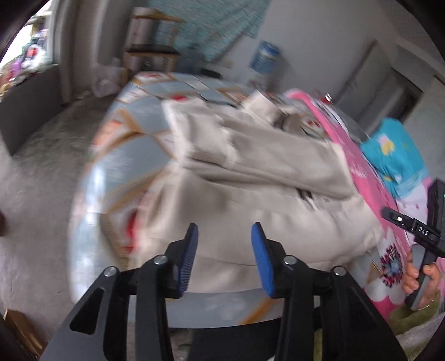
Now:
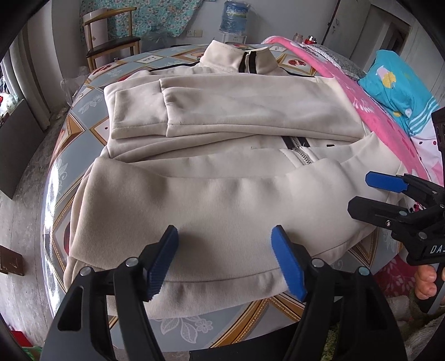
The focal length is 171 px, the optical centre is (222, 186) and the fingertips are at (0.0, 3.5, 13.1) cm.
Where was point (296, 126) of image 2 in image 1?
[307, 182]
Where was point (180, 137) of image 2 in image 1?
[236, 173]
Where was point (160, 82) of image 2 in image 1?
[221, 120]
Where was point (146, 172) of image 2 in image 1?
[218, 192]
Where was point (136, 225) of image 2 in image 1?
[207, 225]
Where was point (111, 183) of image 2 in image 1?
[195, 192]
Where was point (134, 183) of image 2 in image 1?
[209, 196]
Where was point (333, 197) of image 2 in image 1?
[325, 233]
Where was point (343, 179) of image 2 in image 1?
[333, 225]
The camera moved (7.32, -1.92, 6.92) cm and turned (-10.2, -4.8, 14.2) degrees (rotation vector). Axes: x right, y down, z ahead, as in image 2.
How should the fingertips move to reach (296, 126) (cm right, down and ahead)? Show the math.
Match in image 1: (307, 182)
Lens distortion: too large to triangulate
Estimated depth ≈ 19.7 cm
Right of the camera ≈ 9.6 cm
Down from the camera ≈ -7.9 cm
Offset = (right, down, depth) - fingertips = (9.6, -7.9, 19.7) - (0.0, 3.5, 13.1) = (9.6, -11.4, 6.6) cm
Between the fingers? no
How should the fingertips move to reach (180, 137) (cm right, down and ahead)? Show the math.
Match in image 1: (236, 173)
Lens distortion: small
With the camera's turn undone = (236, 173) rotated by (10.2, 4.8, -14.2) degrees = (243, 137)
Parallax in x = 243 - 180 = 63 px
Pixels from centre = 243 - 222 = 21 px
Depth = (focal length * move right - pixels from centre * move ahead) / parallax = (171 * 7.32 - 21 * 6.92) / 63 = (1251.72 - 145.32) / 63 = 1106.4 / 63 = 17.6 cm
Right of the camera ≈ -4.5 cm
Down from the camera ≈ -5.3 cm
Offset = (right, down, depth) - fingertips = (-4.5, -5.3, 17.6) - (0.0, 3.5, 13.1) = (-4.5, -8.8, 4.5) cm
Between the fingers? no
